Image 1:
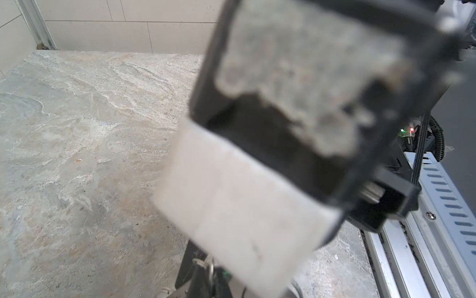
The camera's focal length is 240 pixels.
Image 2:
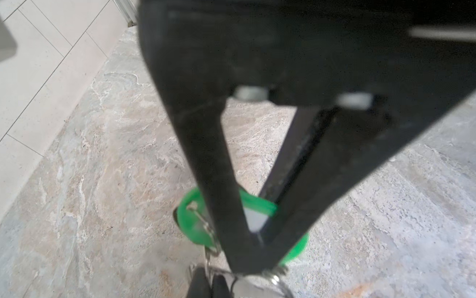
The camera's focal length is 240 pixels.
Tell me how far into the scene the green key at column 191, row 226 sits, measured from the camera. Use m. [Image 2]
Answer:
about 0.078m
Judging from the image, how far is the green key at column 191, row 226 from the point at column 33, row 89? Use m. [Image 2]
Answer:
about 0.606m
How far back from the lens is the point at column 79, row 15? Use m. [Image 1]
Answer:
about 0.589m
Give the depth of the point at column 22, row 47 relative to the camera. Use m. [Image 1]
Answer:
about 0.560m
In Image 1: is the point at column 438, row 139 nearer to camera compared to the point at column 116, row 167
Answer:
no
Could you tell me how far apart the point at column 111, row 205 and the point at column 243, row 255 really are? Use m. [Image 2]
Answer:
about 0.334m
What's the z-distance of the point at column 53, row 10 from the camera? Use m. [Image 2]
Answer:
about 0.502m
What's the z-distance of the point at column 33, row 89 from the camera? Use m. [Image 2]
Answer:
about 0.472m
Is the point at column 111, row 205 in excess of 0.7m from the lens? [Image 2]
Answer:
no
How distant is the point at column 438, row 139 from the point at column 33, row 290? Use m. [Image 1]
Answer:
about 0.579m
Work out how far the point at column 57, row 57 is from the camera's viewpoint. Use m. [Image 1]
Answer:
about 0.558m
